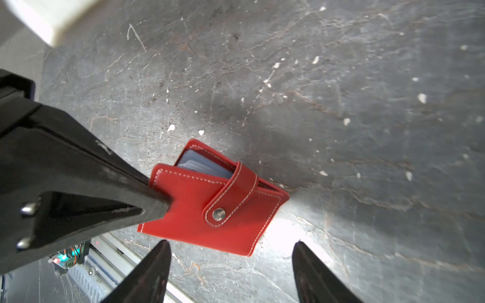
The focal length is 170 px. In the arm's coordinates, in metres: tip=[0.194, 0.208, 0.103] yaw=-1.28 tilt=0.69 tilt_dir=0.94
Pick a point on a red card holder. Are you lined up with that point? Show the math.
Red card holder: pixel (250, 199)
Spot straight below the gripper: (259, 220)
Gap right in the image ≈ -0.003 m
Gap up in the image ≈ 0.019 m
Image right, in the arm's axes = (cos(yaw), sin(yaw)) = (cos(-1.28), sin(-1.28)) = (0.287, -0.958)
Image up, in the arm's axes = (-sin(yaw), cos(yaw)) = (0.958, 0.287)
Move = gap right × image right + gap up × image up = -0.003 × (0.287, -0.958) + 0.019 × (0.958, 0.287) = (0.017, 0.008) m
Goal = tip + move = (0.194, 0.208) + (0.017, 0.008) = (0.211, 0.216) m
Distance to move = √(0.017² + 0.008²) = 0.019 m
Lined up (within 0.02 m)? 0.019 < 0.02, so yes
